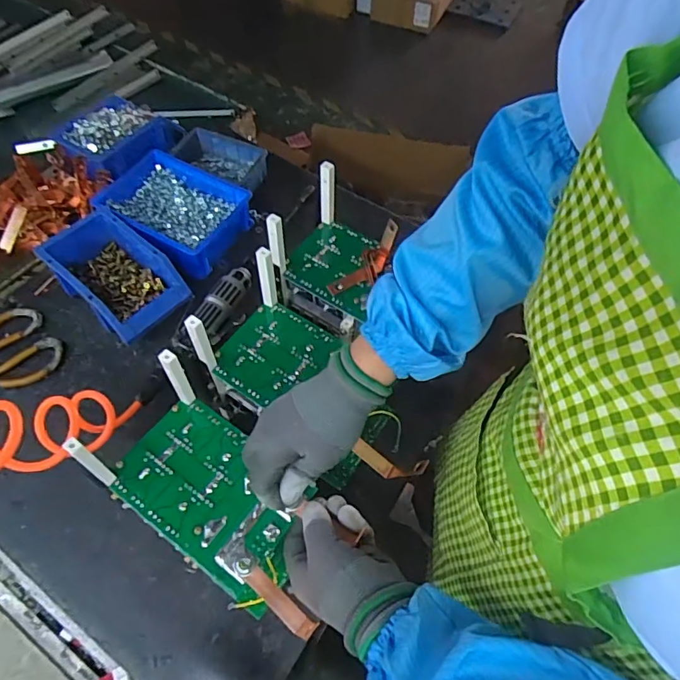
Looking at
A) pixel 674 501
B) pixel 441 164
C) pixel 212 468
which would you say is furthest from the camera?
pixel 441 164

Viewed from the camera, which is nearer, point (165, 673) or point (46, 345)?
point (165, 673)

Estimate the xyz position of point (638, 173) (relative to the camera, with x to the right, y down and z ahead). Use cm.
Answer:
(11.0, -6.1, 18.5)

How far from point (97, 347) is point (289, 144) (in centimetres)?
150.6

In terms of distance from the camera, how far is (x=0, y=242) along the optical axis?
71.3cm

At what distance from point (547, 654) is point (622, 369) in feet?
0.701

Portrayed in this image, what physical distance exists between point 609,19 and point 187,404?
445 millimetres

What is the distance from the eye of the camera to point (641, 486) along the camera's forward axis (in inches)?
7.17

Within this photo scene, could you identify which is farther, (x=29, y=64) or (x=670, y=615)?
(x=29, y=64)

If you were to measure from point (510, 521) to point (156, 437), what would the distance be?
32.6 cm

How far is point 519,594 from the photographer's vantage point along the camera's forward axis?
0.373 m

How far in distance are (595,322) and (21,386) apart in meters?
0.678

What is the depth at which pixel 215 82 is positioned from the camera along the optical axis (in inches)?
85.42

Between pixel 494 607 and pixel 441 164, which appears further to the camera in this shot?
pixel 441 164

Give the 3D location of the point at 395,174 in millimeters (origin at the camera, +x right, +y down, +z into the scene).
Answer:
(168, -504, 1528)

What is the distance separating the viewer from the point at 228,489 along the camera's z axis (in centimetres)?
46.0

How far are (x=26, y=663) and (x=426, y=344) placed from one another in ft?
1.676

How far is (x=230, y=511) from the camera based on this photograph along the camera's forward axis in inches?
17.66

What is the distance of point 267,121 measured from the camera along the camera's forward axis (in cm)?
204.1

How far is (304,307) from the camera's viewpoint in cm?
63.6

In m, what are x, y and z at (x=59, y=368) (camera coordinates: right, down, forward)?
(-0.368, 0.038, 0.659)

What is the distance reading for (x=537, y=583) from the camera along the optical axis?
1.169ft

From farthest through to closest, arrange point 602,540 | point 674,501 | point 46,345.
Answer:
point 46,345 > point 602,540 > point 674,501
